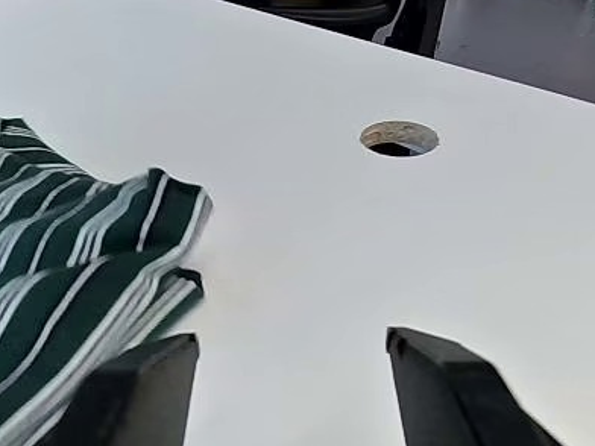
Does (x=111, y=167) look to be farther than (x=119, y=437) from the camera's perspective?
Yes

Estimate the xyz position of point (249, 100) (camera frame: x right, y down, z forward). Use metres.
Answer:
(-0.037, -0.094, 0.377)

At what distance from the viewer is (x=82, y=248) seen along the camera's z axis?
212mm

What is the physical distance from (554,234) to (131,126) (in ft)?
0.943

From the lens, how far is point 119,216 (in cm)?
22.5

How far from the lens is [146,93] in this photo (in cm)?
39.6

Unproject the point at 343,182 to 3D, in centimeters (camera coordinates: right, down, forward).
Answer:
(2.8, -2.4, 28.4)

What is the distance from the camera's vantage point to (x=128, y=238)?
0.711 feet

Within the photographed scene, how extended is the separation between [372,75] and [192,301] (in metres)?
0.277

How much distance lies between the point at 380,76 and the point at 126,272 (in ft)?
0.939

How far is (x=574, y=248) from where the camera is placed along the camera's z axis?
0.230 meters

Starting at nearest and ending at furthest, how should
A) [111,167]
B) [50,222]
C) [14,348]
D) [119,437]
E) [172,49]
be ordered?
[119,437], [14,348], [50,222], [111,167], [172,49]

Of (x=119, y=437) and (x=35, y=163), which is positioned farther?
(x=35, y=163)

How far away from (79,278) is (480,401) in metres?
0.168

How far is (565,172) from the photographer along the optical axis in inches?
11.09

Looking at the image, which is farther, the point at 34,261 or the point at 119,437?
the point at 34,261

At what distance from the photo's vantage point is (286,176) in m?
0.290

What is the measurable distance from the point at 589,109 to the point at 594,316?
0.672ft

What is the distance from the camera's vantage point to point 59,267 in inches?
7.66

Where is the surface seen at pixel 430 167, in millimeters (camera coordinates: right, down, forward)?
(83, -34, 292)

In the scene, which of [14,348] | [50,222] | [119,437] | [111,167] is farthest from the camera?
[111,167]

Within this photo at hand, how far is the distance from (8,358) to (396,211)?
194 millimetres

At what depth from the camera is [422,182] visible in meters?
0.280
